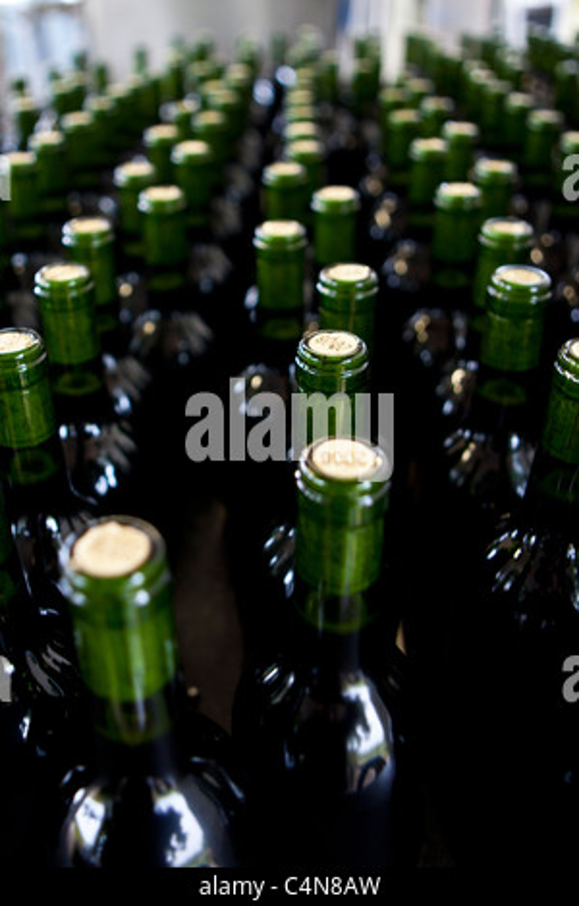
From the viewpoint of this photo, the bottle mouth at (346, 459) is 332mm away.
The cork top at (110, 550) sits 305mm from the camera.
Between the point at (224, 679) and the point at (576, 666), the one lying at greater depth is the point at (224, 679).
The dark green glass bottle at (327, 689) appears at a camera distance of 386mm.
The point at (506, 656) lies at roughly 457mm from the camera.
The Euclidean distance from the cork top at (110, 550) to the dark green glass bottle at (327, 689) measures 111mm.
